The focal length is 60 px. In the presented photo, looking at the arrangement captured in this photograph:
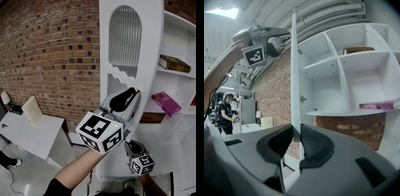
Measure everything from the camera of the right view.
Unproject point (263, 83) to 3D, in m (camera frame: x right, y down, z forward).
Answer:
(-1.162, -0.427, 1.536)

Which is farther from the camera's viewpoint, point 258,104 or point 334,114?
point 258,104

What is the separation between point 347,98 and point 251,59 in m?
0.380

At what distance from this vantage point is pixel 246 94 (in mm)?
2277

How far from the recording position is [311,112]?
1.133ft

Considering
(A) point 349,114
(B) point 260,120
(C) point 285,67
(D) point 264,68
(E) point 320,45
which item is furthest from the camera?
(D) point 264,68

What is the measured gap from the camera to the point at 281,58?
1129 millimetres

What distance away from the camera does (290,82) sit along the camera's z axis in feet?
2.963

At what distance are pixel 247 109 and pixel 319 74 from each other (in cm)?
233.0

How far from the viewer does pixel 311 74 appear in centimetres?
48.4

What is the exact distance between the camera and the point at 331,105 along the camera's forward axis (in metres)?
0.495

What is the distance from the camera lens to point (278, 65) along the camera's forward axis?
116.5 centimetres

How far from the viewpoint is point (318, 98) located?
563 millimetres

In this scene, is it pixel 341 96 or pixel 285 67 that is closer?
pixel 341 96

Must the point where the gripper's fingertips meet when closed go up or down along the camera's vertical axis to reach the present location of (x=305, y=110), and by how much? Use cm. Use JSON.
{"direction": "down", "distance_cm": 4.6}

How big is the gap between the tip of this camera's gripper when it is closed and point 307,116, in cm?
38.6

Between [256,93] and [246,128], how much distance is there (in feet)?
4.917

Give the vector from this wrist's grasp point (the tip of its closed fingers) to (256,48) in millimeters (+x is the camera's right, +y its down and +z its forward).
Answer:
(-87, -166, -23)

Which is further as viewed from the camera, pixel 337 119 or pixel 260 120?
pixel 260 120

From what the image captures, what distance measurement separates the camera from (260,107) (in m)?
1.549

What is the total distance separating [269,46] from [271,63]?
1767 mm

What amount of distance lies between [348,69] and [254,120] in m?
2.656

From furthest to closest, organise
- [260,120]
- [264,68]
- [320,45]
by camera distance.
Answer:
[264,68] > [260,120] > [320,45]

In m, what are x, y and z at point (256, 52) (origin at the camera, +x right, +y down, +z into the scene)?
(-0.108, -0.112, 0.093)

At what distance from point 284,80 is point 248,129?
54.37 inches

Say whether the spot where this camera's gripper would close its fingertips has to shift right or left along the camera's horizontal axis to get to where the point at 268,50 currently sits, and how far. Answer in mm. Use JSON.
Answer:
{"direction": "left", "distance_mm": 81}

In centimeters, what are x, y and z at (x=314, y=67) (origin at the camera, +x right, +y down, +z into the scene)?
(9.1, -21.3, 38.3)
